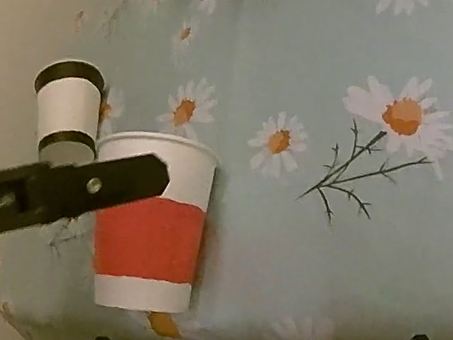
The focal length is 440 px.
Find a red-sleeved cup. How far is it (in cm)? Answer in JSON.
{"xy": [148, 241], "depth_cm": 22.2}
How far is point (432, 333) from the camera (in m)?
0.167
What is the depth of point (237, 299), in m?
0.236
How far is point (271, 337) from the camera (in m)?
0.221
